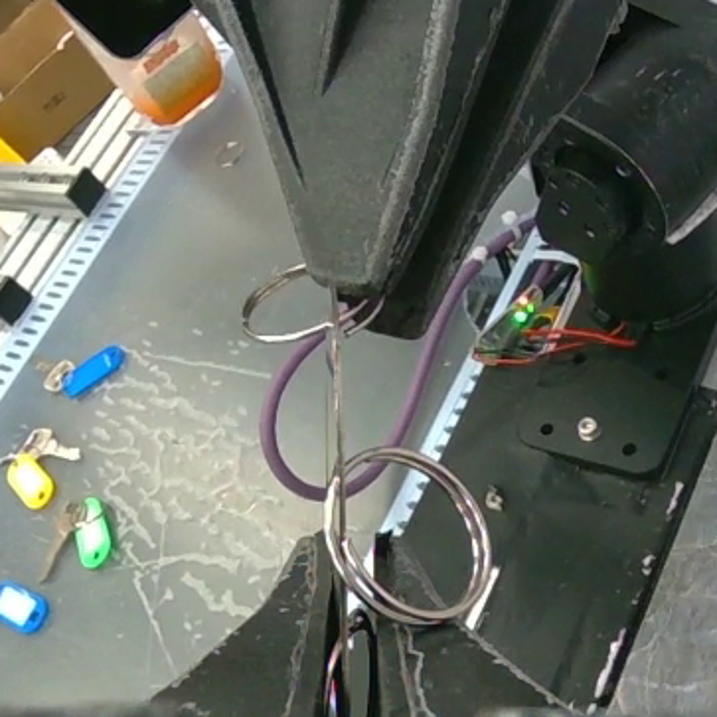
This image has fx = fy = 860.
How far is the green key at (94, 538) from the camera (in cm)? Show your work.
Actual span ≈ 4.2 cm
Opposite edges: (94, 498), (94, 567)
Span in the image = 567 − 498 = 69 px
Distance = focal length × actual span ÷ span in the image = 860 × 4.2 ÷ 69 = 52.3 cm
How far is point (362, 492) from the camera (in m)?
0.43
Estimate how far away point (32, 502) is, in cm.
52.9
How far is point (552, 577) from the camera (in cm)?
36.9
